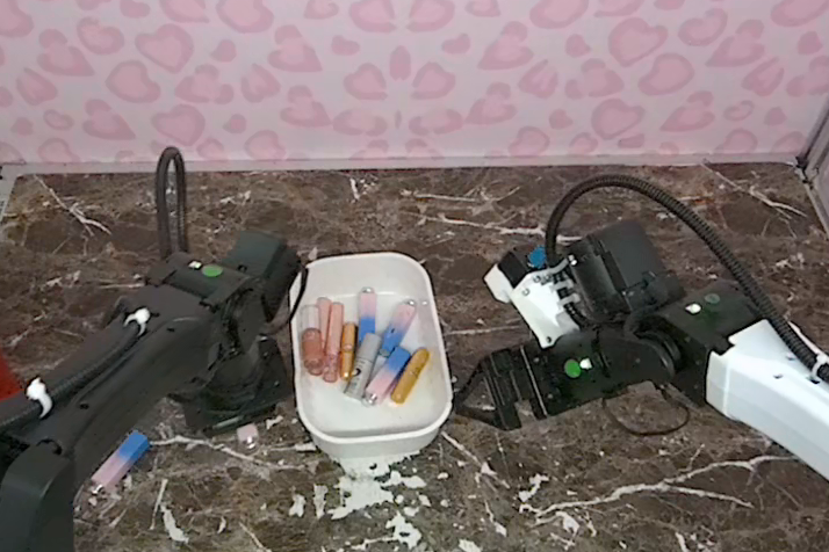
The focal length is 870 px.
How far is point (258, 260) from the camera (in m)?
0.74
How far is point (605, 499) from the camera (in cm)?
92.6
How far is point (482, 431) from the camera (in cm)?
97.6
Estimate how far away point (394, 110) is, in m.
1.21
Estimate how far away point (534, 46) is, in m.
1.14
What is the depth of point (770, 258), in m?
1.13
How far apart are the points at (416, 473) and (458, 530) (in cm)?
7.7
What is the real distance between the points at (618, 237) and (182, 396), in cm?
41.4
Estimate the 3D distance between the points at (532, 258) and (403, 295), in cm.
31.9
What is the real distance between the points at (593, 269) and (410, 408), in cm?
36.7
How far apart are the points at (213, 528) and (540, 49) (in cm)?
71.4
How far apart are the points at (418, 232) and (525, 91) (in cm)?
24.5
